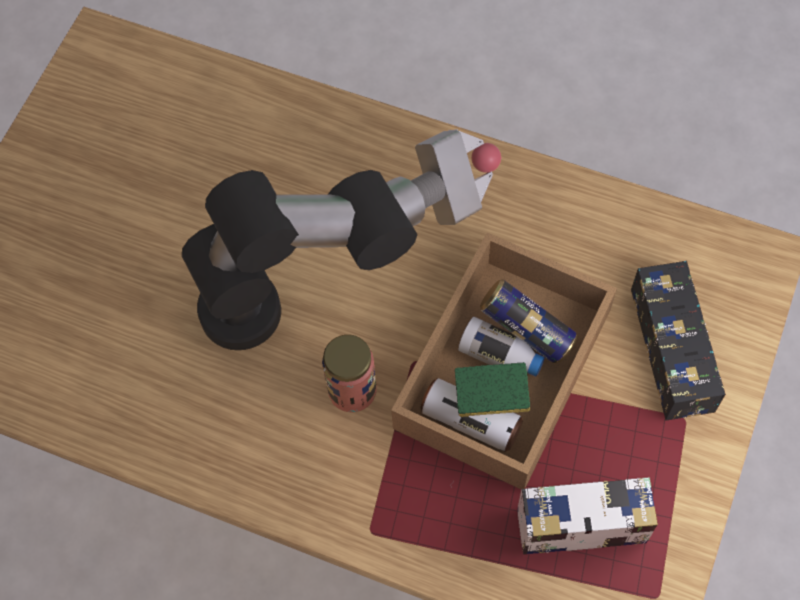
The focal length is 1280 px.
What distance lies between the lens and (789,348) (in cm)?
258.9

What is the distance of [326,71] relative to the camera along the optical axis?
2.899m

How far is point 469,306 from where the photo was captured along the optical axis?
1856mm

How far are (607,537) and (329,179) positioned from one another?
2.251ft

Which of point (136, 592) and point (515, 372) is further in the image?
point (136, 592)

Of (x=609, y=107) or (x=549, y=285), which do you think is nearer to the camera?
(x=549, y=285)

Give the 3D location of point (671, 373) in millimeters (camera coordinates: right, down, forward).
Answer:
(367, 99, 1731)

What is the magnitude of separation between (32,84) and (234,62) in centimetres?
103.0

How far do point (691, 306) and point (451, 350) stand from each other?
1.116 ft

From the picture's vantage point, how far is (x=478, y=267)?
5.971ft

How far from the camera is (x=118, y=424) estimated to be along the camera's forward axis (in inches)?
70.69

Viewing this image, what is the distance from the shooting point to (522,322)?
1745mm

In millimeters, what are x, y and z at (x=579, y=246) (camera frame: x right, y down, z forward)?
(266, -79, 1897)

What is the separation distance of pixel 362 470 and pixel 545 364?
0.300m

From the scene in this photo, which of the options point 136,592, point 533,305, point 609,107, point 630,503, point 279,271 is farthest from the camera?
point 609,107

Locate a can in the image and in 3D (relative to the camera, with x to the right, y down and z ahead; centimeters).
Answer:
[474,426], at (10.1, 17.1, 173.1)

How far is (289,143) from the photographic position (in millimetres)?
1984

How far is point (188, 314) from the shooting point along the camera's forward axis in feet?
6.117
